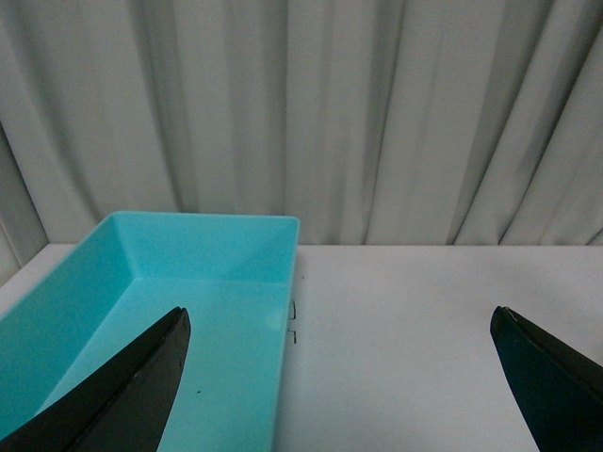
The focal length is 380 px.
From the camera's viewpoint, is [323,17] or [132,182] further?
[132,182]

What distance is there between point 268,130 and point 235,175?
0.08 metres

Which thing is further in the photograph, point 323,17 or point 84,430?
point 323,17

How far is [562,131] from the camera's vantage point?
1.588ft

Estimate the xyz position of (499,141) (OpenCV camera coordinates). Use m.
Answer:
(0.262, -0.119, 0.493)

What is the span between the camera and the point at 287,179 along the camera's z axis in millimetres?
536

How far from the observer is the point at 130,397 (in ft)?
0.23

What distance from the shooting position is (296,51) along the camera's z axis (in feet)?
1.42

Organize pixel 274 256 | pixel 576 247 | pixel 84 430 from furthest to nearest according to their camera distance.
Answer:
pixel 576 247 → pixel 274 256 → pixel 84 430

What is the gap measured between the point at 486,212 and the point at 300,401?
0.40 meters

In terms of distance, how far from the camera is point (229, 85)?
452 mm

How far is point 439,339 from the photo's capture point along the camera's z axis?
0.44 meters

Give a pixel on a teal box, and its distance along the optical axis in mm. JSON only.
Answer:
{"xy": [290, 273], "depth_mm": 391}

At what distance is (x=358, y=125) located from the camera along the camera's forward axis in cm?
49.2

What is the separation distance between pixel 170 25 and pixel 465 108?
1.189ft

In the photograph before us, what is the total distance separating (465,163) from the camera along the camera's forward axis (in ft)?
1.65

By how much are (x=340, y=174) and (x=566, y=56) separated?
30.2cm

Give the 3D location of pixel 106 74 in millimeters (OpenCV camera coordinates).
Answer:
(-228, -183, 437)
